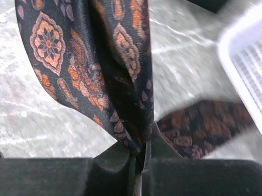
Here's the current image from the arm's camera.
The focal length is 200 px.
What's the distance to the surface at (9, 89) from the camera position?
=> Roughly 386 millimeters
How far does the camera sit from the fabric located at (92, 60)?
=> Roughly 99 millimeters
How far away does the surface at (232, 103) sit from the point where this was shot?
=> Roughly 353 millimeters
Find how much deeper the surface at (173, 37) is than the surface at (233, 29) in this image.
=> Roughly 109 millimeters
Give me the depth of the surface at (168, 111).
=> Roughly 365 millimeters
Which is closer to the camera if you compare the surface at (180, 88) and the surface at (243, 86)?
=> The surface at (243, 86)
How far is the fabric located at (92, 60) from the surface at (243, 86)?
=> Roughly 234 millimeters
